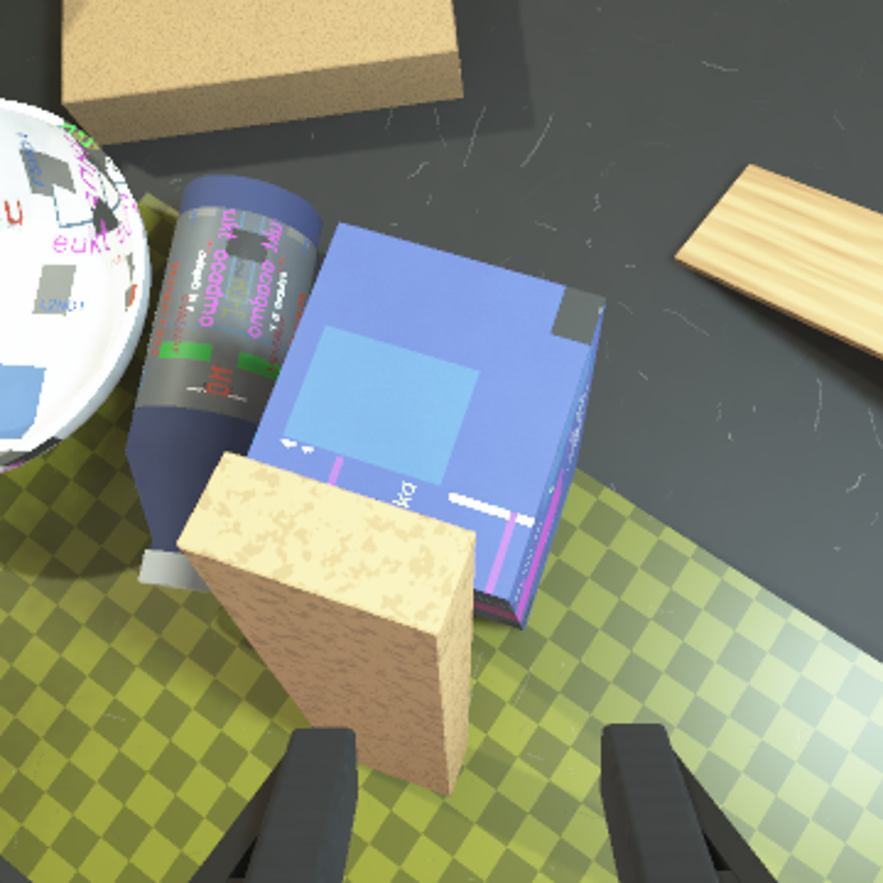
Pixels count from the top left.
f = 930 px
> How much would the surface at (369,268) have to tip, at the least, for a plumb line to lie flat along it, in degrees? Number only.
90
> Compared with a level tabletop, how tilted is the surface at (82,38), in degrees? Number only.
0
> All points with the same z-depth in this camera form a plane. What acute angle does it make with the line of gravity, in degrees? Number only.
75
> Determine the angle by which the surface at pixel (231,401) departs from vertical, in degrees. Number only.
56
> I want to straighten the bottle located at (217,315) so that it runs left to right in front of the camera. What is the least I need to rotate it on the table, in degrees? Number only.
82
